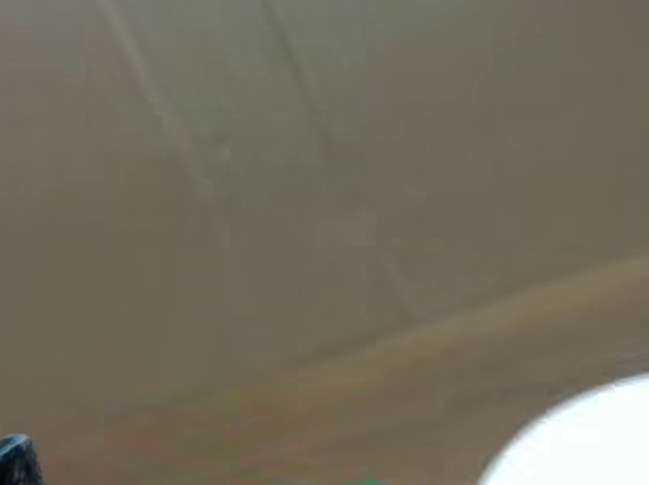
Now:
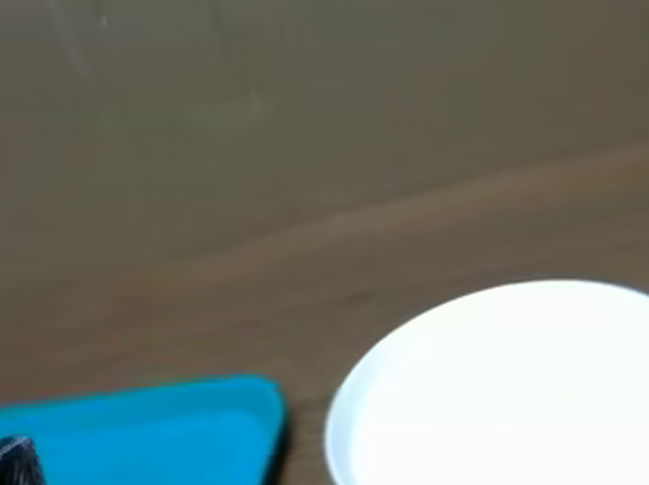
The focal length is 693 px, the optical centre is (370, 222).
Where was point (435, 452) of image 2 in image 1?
out of view
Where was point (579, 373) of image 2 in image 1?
out of view
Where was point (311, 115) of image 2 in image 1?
[419, 219]
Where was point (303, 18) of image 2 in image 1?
[403, 129]
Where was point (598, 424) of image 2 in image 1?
out of view
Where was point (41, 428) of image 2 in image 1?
out of view
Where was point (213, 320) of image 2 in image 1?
[342, 427]
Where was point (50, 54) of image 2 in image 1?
[177, 186]
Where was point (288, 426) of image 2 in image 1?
out of view
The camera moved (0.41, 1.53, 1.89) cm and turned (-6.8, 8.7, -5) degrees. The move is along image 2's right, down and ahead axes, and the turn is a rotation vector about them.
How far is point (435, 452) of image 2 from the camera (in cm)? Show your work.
Same point in image 1: out of view, so can't triangulate
Estimated depth: about 33.8 cm
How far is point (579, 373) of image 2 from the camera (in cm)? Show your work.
Same point in image 1: out of view, so can't triangulate
Estimated depth: about 35.5 cm
